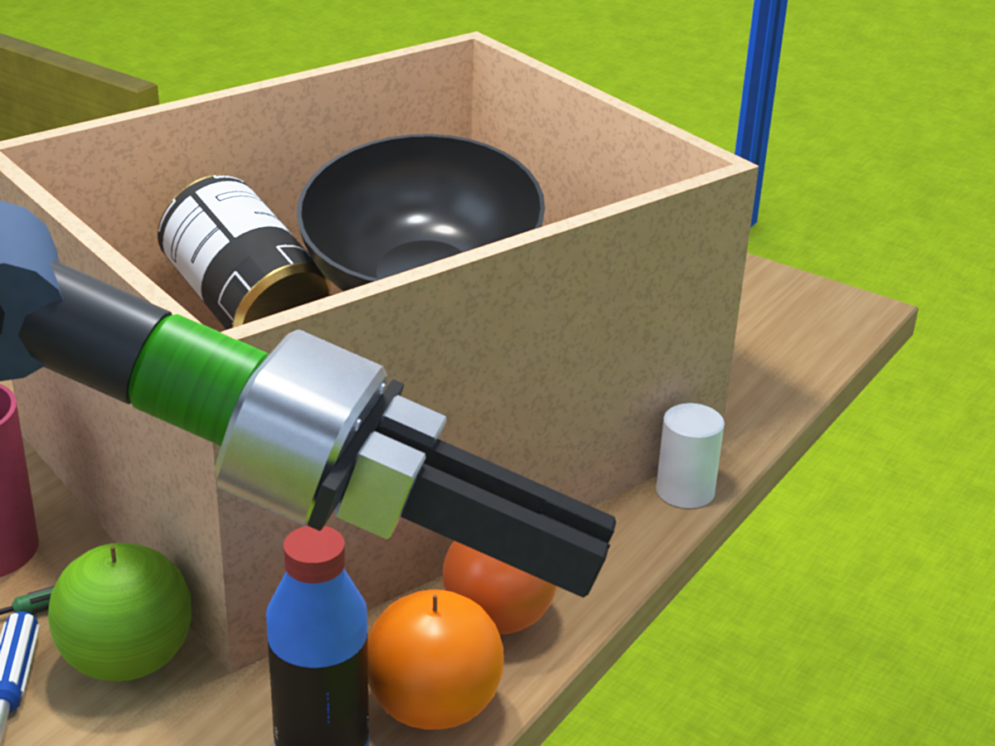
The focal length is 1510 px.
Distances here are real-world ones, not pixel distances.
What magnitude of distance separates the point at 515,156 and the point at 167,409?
0.61 meters

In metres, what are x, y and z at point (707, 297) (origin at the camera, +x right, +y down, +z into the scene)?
(0.139, -0.050, 1.004)

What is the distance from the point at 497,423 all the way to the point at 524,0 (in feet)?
11.42

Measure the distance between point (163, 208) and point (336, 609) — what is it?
1.337ft

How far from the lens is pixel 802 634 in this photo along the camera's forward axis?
2039mm

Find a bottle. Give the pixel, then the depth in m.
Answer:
[317, 646], 0.754 m

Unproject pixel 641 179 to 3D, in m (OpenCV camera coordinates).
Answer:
(0.100, -0.135, 1.054)

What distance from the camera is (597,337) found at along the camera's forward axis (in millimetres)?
951

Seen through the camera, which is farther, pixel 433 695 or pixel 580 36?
pixel 580 36

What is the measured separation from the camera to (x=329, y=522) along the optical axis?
2.866ft

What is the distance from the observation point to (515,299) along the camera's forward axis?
34.96 inches

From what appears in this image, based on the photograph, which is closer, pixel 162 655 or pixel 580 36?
pixel 162 655

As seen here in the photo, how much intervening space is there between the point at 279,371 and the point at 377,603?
37.3 cm

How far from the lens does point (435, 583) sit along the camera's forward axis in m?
0.95

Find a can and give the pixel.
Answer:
(237,252)

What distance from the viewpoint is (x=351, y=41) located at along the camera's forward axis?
154.18 inches

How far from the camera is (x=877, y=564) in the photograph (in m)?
2.17

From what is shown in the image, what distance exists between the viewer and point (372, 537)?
90.3 centimetres

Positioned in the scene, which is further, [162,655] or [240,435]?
[162,655]
